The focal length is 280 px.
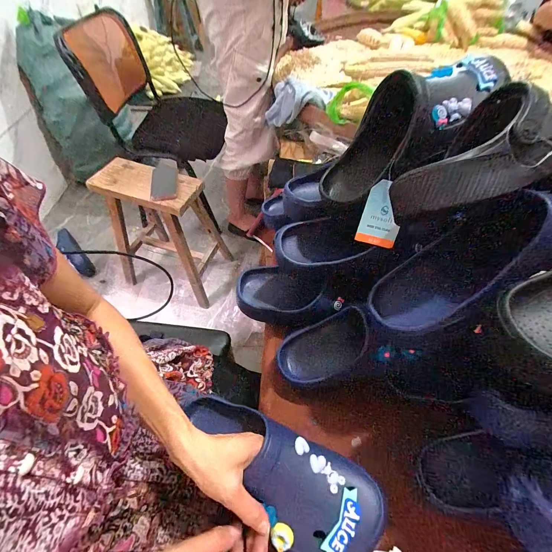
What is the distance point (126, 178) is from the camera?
100.6cm

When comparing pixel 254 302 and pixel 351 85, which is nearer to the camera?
pixel 254 302

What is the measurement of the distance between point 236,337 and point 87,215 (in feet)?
4.286

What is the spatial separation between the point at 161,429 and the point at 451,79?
55.4cm

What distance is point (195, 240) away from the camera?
1.799m

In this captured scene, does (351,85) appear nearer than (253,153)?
Yes

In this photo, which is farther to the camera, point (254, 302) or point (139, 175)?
point (139, 175)

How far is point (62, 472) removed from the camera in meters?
0.228

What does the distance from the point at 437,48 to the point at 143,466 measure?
5.749ft

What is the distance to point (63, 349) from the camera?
0.223 meters

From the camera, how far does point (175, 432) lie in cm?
30.1

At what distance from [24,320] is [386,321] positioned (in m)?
0.356

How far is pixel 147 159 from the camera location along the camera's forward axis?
49.30 inches

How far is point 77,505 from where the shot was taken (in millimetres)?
241

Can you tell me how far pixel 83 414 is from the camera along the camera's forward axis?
0.242 metres

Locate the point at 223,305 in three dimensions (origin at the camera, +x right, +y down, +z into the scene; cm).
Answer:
(-23.4, 13.0, 125.3)

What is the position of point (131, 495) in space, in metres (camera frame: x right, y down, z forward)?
(-0.178, 0.271, 0.347)

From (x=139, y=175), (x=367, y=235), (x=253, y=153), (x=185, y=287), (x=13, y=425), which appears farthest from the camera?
(x=185, y=287)

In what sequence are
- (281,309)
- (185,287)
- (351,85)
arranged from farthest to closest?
(185,287) > (351,85) > (281,309)

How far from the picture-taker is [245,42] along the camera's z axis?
2.843ft

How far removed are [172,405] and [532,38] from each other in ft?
6.476

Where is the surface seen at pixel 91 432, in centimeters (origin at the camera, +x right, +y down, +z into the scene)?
(-16.5, 14.0, 25.1)

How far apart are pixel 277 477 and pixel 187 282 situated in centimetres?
108.9
